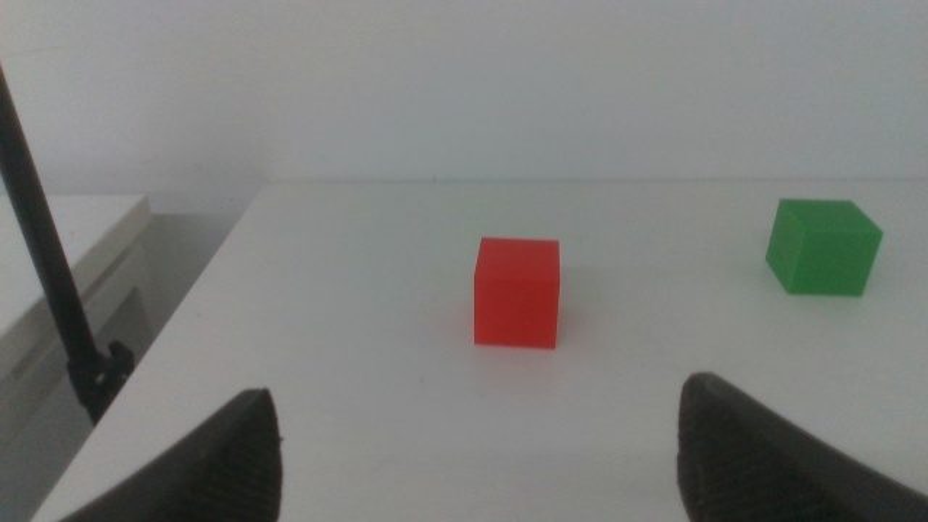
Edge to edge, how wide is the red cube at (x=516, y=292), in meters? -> 0.051
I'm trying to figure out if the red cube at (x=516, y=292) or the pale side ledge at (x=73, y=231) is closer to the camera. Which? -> red cube
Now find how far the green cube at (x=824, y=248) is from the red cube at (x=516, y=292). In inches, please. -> 8.8
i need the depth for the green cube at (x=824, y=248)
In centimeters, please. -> 45.3
